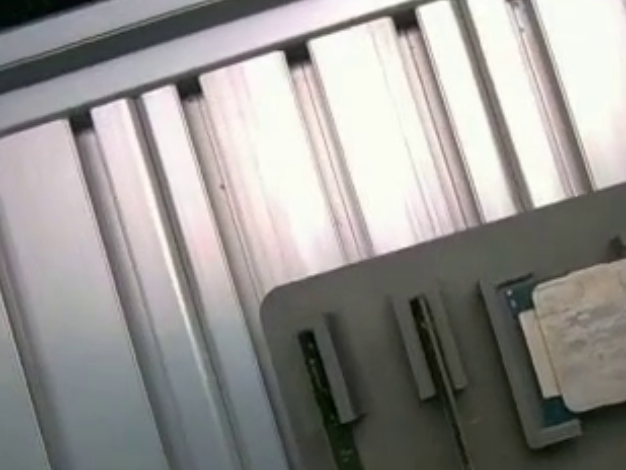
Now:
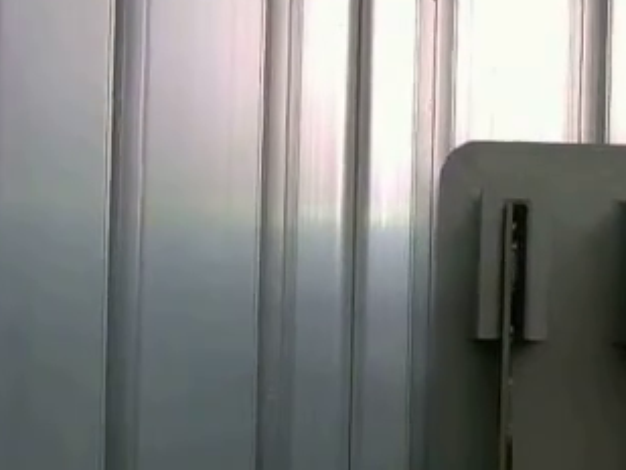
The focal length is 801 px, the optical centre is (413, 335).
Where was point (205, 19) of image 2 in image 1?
[60, 257]
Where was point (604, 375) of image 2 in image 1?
[420, 421]
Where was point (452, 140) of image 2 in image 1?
[262, 287]
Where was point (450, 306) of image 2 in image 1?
[296, 407]
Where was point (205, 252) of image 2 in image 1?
[112, 424]
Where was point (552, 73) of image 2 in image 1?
[317, 216]
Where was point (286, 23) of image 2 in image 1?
[118, 241]
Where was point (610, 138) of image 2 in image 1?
[373, 249]
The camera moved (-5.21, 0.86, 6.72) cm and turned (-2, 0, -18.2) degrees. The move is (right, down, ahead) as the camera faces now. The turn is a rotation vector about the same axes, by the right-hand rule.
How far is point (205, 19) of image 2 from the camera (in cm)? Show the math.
In image 1: (60, 257)
Lens distortion: small
Corrected for the turn = (60, 257) rotated by (2, 0, 18.2) degrees = (104, 122)
Disparity in y = 122 - 19 = 103 px
Pixels from centre = 122 - 335 = -213 px
Depth = (focal length * move down - pixels from centre * move ahead) / disparity = (801 * 0.86 - (-213) * 6.72) / 103 = (688.86 - (-1431.36)) / 103 = 2120.22 / 103 = 20.6 cm
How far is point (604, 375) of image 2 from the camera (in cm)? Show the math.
In image 1: (420, 421)
Lens distortion: small
Corrected for the turn = (420, 421) rotated by (2, 0, 18.2) degrees = (397, 391)
Disparity in x = 397 - 604 = -207 px
Pixels from centre = 397 - 413 = -16 px
Depth = (focal length * move right - pixels from centre * move ahead) / disparity = (801 * (-5.21) - (-16) * 6.72) / (-207) = (-4173.21 - (-107.52)) / (-207) = -4065.69 / (-207) = 19.6 cm
